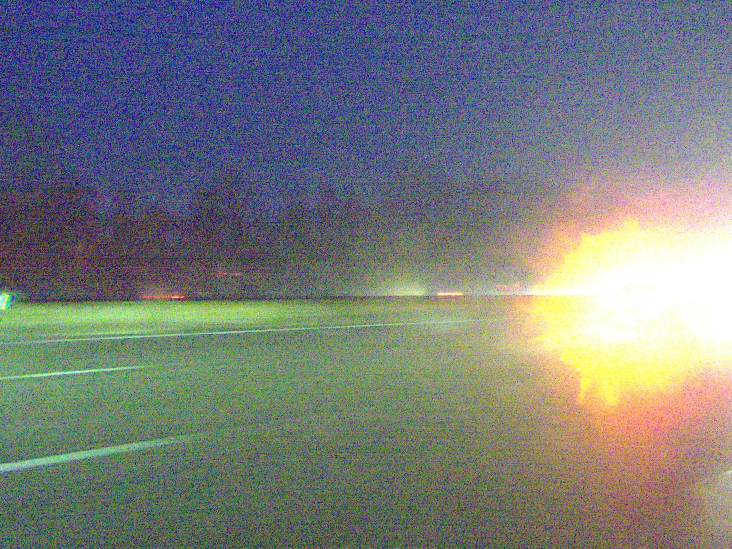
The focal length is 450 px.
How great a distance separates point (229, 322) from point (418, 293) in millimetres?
9572

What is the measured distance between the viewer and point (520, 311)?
18.8 metres

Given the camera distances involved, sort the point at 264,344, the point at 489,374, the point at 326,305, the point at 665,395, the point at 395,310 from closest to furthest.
the point at 665,395 < the point at 489,374 < the point at 264,344 < the point at 326,305 < the point at 395,310

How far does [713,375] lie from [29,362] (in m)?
10.9

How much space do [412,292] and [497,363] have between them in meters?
12.1

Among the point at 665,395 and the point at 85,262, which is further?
the point at 85,262

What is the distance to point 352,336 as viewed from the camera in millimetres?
11019

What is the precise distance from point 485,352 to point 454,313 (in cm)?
835

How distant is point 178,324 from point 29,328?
3213 millimetres

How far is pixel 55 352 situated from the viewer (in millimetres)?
8244

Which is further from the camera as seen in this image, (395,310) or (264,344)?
(395,310)

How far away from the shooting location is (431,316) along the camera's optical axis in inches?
641

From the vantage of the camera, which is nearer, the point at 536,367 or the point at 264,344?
the point at 536,367

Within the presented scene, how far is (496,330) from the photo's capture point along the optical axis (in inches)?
492

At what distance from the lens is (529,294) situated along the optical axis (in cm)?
1996

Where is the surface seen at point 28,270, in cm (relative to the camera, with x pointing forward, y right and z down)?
(3329, -2505, -25)

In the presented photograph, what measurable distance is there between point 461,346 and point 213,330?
644 cm

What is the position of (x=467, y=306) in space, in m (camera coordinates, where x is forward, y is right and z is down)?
(17.71, 4.01, 1.22)

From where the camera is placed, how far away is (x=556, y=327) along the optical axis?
44.2 feet

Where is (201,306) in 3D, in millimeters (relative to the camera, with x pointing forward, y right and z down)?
(12564, -4601, 871)

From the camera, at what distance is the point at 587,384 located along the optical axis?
21.3ft

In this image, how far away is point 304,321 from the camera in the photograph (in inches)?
544

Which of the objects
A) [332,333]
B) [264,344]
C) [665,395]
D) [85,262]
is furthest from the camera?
[85,262]
